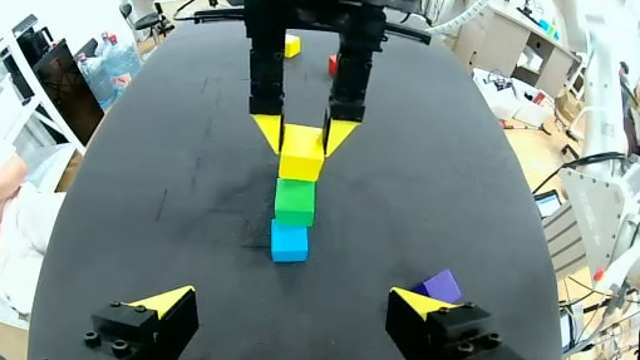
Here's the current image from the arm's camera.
Is the green cube at (294, 195) more than 0.05 meters in width?
No
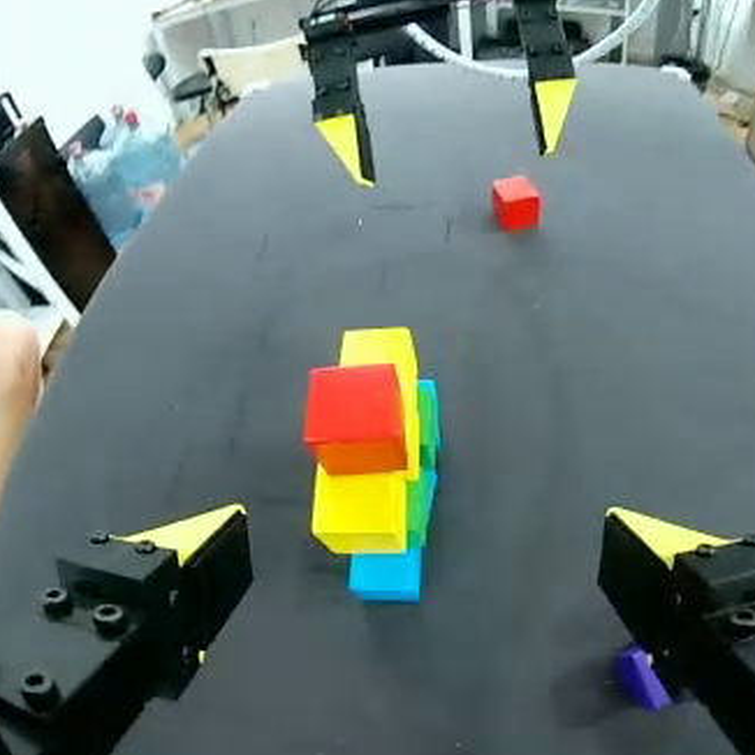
Is the red cube at (357, 413) more than 0.05 meters in width?
No
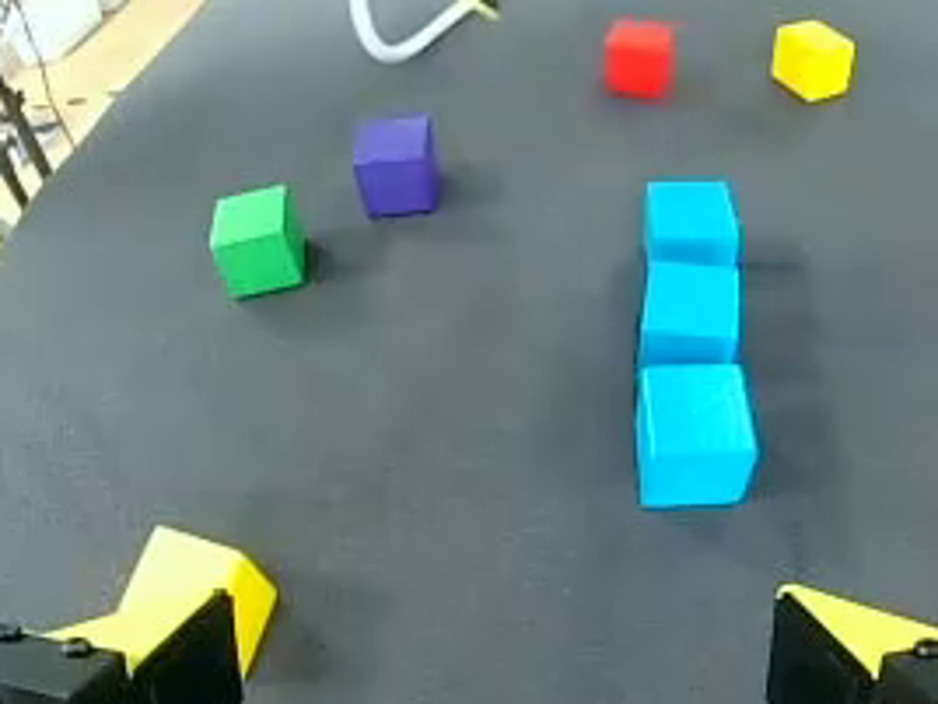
Is the blue cube at (698, 432) more than 0.06 meters in width?
No
